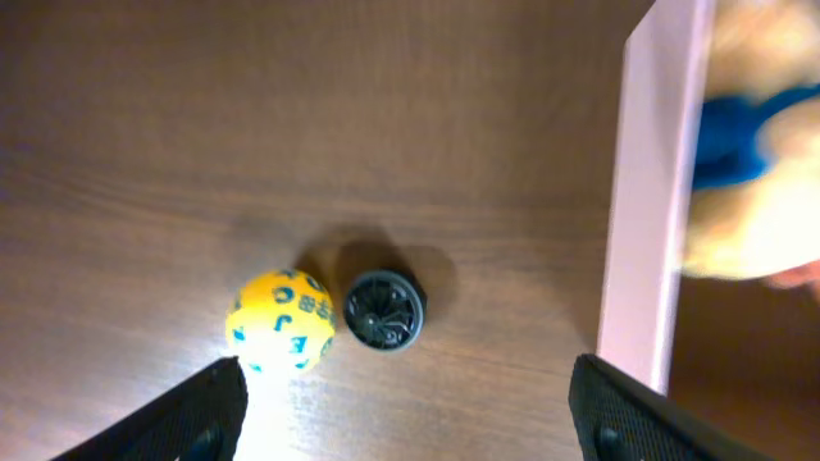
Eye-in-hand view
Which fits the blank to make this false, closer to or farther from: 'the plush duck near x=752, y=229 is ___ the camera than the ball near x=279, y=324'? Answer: farther from
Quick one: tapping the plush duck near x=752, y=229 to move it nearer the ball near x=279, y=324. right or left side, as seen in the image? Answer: right
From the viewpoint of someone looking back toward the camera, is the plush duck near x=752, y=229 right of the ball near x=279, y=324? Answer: no
